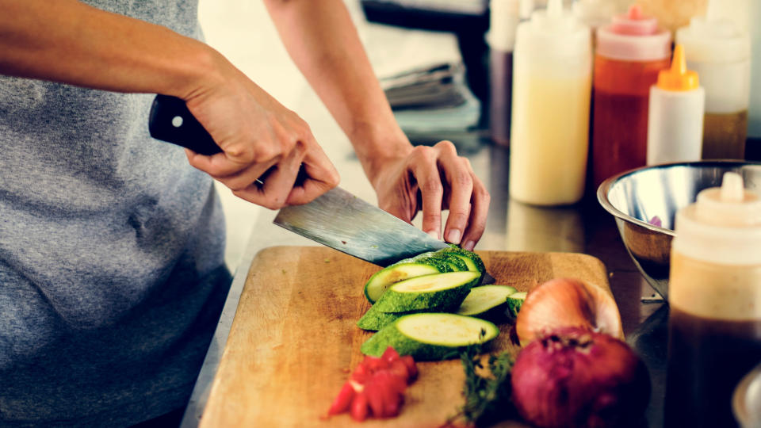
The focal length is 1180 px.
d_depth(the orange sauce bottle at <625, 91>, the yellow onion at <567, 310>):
28.6 cm.
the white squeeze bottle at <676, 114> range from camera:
104.6 cm.
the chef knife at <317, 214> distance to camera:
97.9 cm.
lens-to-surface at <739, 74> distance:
108.4 cm.
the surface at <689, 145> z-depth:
105.9 cm.
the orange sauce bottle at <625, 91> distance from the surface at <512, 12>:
19.3 cm.
